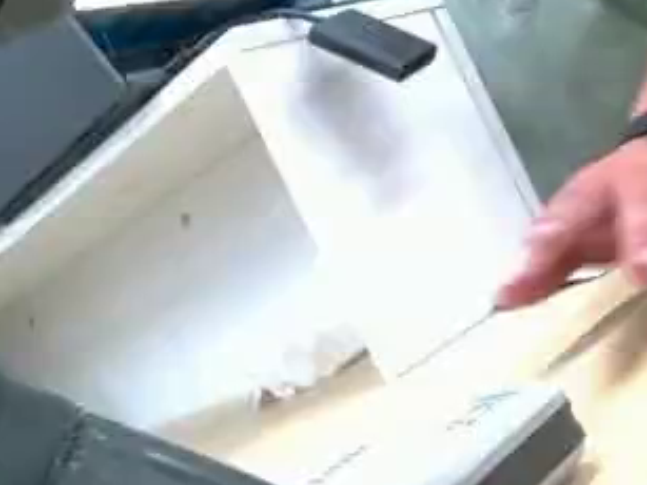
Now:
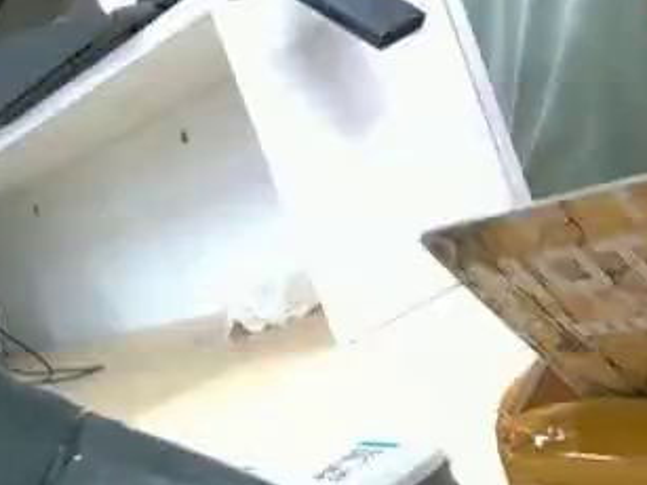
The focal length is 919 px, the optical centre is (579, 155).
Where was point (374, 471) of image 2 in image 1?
[495, 421]
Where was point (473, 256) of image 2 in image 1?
out of view
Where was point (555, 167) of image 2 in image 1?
hidden
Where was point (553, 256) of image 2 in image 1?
out of view
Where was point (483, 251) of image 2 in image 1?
out of view
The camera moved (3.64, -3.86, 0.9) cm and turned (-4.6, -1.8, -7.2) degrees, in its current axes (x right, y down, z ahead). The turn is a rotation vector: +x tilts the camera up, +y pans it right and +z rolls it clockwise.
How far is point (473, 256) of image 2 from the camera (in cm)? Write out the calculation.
Same point in image 1: out of view, so can't triangulate
Depth by eye ≈ 11.5 cm
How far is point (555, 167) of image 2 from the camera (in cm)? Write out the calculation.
Same point in image 1: hidden, so can't triangulate
Depth by eye ≈ 84.9 cm
